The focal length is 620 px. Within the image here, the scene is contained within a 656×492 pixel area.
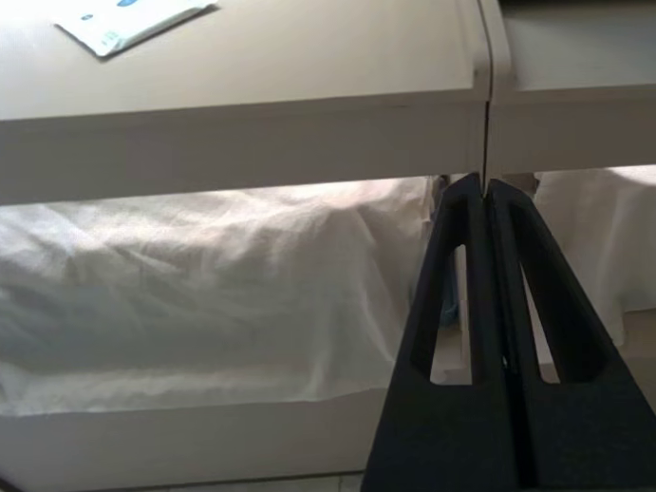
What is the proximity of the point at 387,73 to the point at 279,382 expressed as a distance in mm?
523

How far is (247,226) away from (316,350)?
19.5 cm

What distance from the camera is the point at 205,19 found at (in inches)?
23.52

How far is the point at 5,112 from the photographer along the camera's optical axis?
53.9 cm

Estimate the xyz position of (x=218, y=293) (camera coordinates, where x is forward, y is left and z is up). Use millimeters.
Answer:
(868, 143, -63)

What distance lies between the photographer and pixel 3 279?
35.84 inches

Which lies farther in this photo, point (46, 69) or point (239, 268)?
point (239, 268)

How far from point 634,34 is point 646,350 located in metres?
0.512

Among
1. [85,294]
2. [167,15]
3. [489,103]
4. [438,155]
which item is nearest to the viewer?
[489,103]

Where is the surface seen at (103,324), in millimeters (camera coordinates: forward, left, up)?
(923, 305, -107)

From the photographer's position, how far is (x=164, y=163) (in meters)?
0.560

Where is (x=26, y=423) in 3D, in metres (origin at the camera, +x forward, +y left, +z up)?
(0.999, 0.435, -0.258)

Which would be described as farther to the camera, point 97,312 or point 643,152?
point 97,312

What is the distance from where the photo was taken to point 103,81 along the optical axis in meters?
0.552

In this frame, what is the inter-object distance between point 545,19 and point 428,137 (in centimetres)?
15.4

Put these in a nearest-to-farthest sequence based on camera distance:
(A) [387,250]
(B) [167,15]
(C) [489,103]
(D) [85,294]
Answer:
1. (C) [489,103]
2. (B) [167,15]
3. (A) [387,250]
4. (D) [85,294]

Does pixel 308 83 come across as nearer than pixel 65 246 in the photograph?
Yes

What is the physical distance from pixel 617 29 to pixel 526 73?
0.104 meters

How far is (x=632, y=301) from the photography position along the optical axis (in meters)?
0.842

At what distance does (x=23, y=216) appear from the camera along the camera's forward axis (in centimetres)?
90.4

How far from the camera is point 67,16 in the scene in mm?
625

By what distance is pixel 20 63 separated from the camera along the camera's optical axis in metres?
0.587

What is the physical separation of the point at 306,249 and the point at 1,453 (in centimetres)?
64.2
